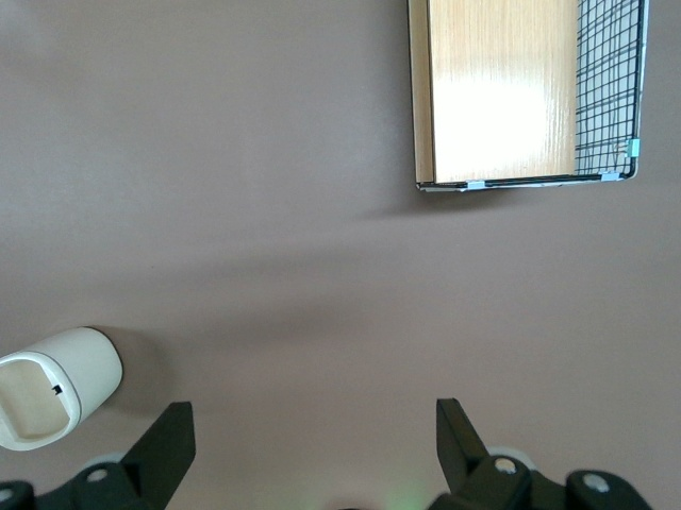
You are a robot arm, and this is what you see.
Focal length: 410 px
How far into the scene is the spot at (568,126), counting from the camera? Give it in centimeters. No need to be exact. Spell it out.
forty-four centimetres
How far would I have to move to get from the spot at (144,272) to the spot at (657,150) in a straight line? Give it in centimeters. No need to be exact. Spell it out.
seventy-nine centimetres
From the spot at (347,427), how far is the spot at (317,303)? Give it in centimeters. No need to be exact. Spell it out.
twenty-two centimetres
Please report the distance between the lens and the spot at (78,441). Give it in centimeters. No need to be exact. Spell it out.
sixty-nine centimetres
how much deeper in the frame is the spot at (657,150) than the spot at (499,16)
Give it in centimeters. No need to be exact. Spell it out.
sixteen centimetres
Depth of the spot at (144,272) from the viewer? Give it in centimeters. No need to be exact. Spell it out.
sixty-four centimetres
